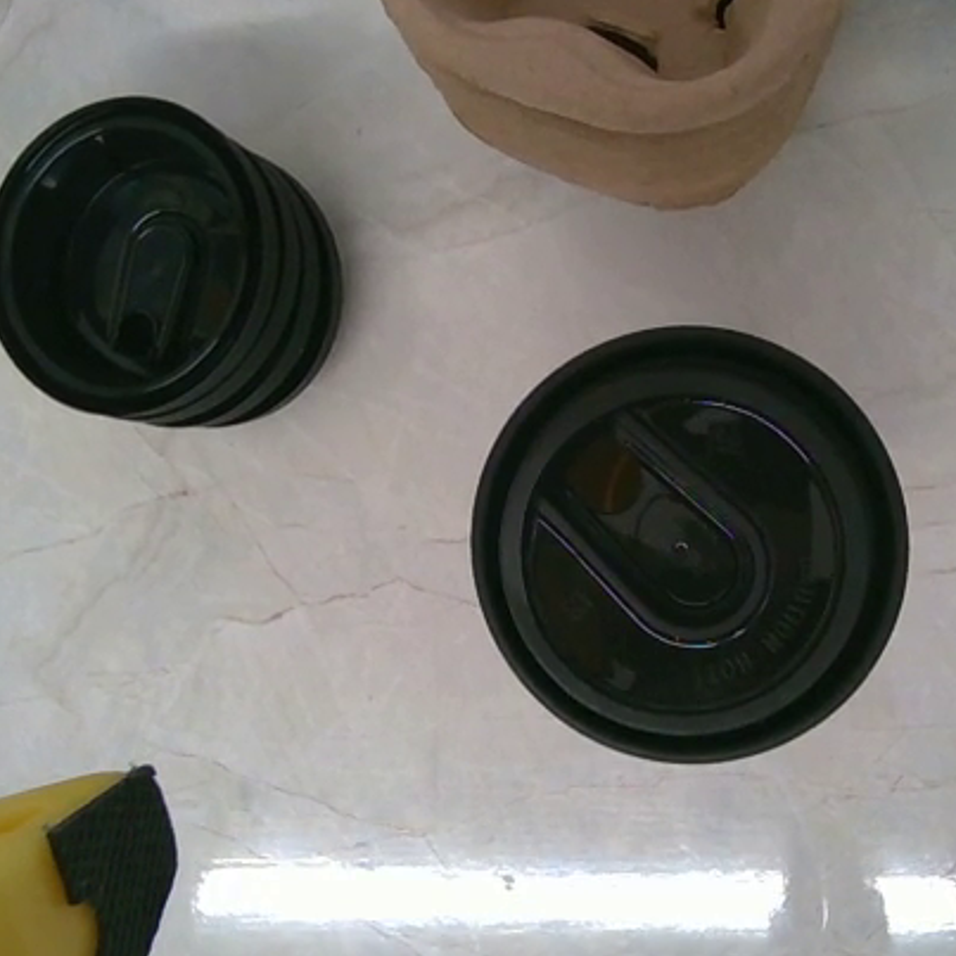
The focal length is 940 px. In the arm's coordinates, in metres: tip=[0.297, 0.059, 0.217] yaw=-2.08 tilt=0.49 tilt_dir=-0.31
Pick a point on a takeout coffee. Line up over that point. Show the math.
Takeout coffee: pixel (689, 542)
Going straight down, the gripper lands at: (671, 658)
Error right in the image: about 0.004 m
Error up in the image: about 0.022 m
Image right, in the arm's axes = (cos(yaw), sin(yaw)) = (cos(-2.08), sin(-2.08)) = (-0.487, -0.873)
Image up, in the arm's axes = (-sin(yaw), cos(yaw)) = (0.873, -0.487)
Move = error right * image right + error up * image up = 0.004 * (-0.487, -0.873) + 0.022 * (0.873, -0.487) = (0.017, -0.014) m
New position = tip + move = (0.297, 0.059) + (0.017, -0.014) = (0.314, 0.045) m
Distance to move = sqrt(0.017^2 + (-0.014)^2) = 0.022 m
Lined up to begin with (within 0.02 m)? 0.022 >= 0.02, so no
